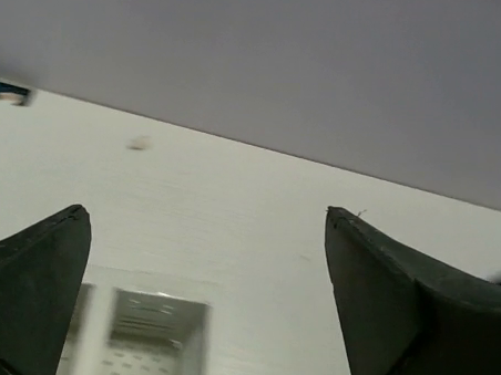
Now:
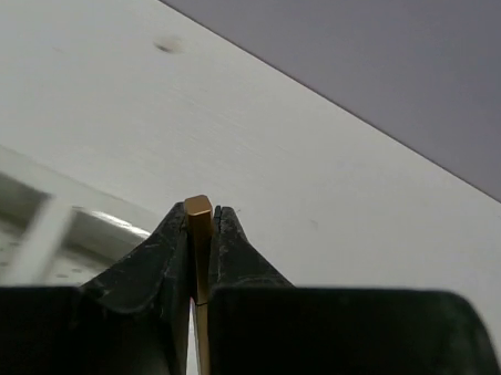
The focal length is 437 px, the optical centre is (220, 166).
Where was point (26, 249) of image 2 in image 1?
[86, 334]
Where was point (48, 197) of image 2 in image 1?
[90, 287]
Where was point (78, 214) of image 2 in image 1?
[119, 294]
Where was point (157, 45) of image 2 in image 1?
[130, 147]
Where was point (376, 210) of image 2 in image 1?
hidden
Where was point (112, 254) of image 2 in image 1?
[148, 329]
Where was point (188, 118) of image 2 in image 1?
[174, 200]
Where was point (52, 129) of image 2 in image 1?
hidden
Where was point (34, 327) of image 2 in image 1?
on the gripper
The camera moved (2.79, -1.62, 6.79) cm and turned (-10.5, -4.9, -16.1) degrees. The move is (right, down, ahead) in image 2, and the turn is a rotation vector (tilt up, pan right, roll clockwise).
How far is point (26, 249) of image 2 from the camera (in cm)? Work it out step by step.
Match in image 1: (86, 334)
Lens distortion: small
Corrected for the turn = (86, 334) rotated by (10.5, 4.9, 16.1) degrees = (103, 210)
Disparity in x = 103 - 26 = 77 px
Pixels from centre = 103 - 220 = -117 px
Depth = (focal length × move right - pixels from centre × move ahead) / disparity = (437 × 2.79 - (-117) × 6.79) / 77 = (1219.23 - (-794.43)) / 77 = 2013.66 / 77 = 26.2 cm
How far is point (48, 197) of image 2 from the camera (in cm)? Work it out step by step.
Match in image 1: (90, 287)
Lens distortion: small
Corrected for the turn = (90, 287) rotated by (10.5, 4.9, 16.1) degrees = (116, 170)
Disparity in x = 116 - 48 = 68 px
Pixels from centre = 116 - 220 = -104 px
Depth = (focal length × move right - pixels from centre × move ahead) / disparity = (437 × 2.79 - (-104) × 6.79) / 68 = (1219.23 - (-706.16)) / 68 = 1925.39 / 68 = 28.3 cm
